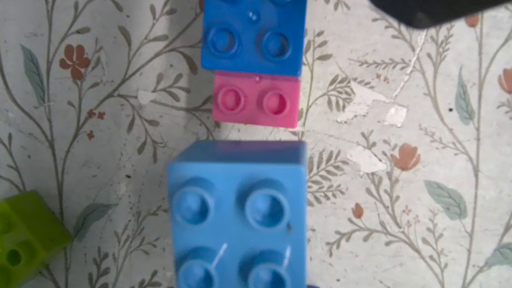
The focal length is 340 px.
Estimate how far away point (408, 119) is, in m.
0.157
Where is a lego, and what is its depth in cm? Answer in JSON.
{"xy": [11, 243], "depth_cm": 15.1}
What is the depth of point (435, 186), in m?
0.157
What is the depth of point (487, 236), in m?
0.156
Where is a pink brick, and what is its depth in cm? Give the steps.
Position in the image: (257, 100)
Opposite edges: (213, 96), (298, 103)
Apparent size = √((298 - 213)² + (103 - 96)²) = 85 px
Physical size ≈ 3.0 cm
Distance = focal length × physical size / apparent size = 340 × 3.0 / 85 = 12.0 cm
